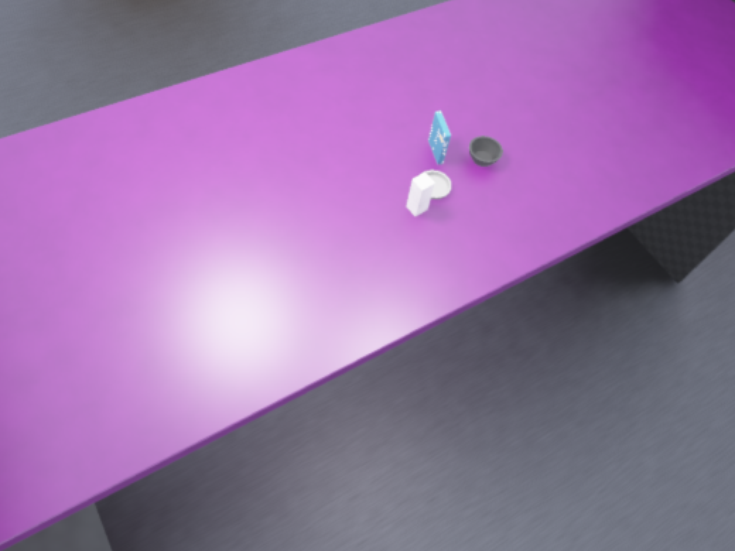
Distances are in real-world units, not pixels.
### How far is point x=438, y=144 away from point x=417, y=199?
15 centimetres

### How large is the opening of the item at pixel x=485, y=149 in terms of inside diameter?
6 centimetres

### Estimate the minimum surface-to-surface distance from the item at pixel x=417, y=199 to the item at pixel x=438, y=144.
10 centimetres

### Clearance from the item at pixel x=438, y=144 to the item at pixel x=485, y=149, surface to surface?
5 centimetres

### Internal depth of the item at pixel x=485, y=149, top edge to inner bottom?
3 centimetres

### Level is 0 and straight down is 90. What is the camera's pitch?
59°

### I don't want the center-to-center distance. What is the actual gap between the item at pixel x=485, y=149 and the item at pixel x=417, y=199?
14 centimetres

